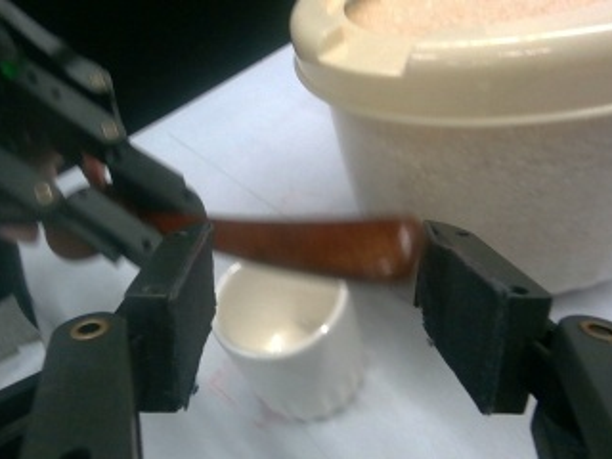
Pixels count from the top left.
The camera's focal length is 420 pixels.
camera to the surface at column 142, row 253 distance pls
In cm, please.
13.3 centimetres
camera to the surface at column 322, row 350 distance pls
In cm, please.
16.7 centimetres
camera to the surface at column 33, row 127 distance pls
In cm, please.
16.4 centimetres
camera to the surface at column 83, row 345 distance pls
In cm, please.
6.2 centimetres
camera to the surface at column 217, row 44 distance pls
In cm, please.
113.7 centimetres
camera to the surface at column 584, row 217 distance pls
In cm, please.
16.7 centimetres
